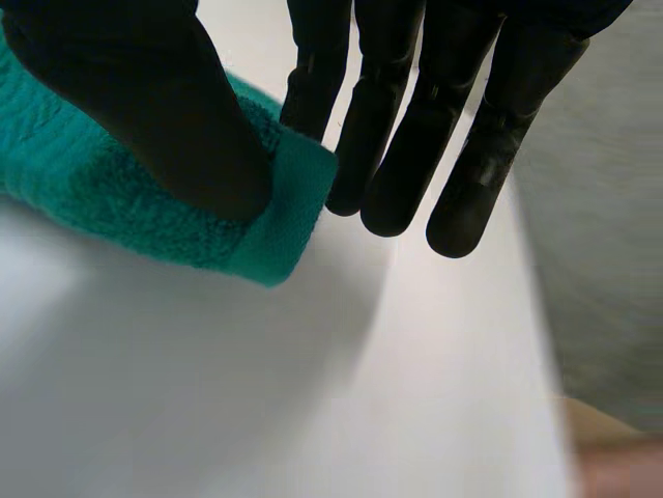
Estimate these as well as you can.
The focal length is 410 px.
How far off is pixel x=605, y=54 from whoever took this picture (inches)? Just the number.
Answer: 20.9
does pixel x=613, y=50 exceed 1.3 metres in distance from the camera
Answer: No.
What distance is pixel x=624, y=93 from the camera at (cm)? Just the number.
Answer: 54.1
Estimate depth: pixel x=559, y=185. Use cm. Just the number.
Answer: 64.1
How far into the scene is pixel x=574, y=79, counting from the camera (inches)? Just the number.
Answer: 21.8
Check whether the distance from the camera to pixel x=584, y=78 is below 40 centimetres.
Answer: No.
